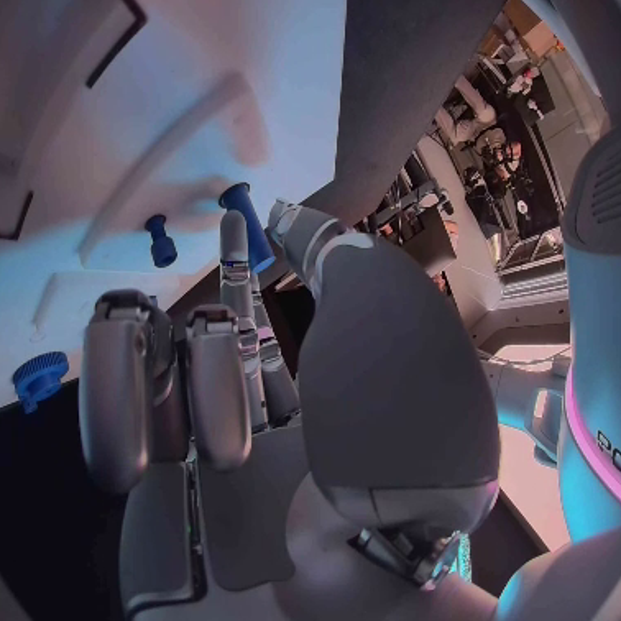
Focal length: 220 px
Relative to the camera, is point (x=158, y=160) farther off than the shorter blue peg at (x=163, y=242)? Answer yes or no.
No.
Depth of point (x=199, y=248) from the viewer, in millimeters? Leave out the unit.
160
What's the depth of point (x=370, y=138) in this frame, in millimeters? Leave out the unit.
187
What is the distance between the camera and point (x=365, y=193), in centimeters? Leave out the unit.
35.4
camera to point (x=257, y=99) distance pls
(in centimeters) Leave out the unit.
7.8
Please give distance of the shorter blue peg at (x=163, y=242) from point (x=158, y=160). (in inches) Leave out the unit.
1.4
